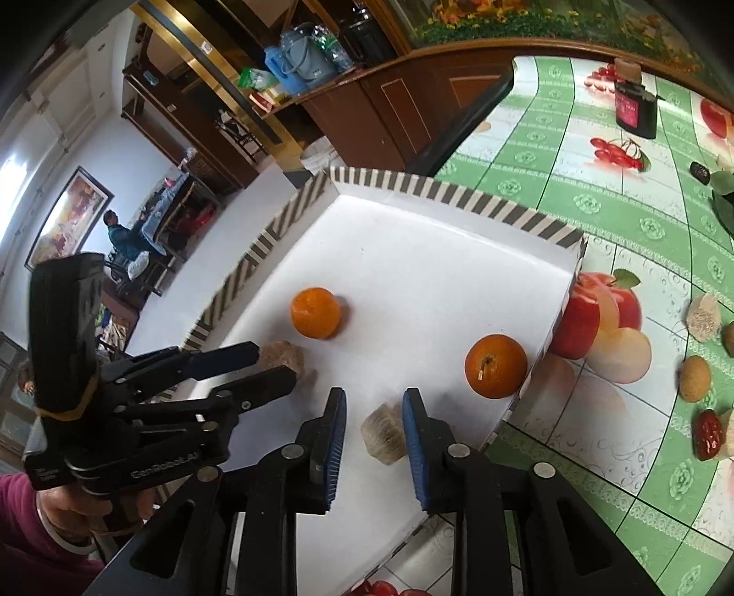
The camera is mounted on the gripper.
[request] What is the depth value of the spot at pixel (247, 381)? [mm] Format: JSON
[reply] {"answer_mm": 142}
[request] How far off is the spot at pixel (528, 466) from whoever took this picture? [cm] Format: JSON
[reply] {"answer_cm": 11.4}
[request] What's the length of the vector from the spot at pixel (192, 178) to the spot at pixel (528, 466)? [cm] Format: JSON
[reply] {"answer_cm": 387.1}
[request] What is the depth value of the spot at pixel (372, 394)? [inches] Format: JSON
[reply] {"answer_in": 6.5}
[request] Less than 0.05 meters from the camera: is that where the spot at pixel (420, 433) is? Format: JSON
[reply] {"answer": false}
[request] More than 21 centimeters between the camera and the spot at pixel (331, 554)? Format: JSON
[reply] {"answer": false}
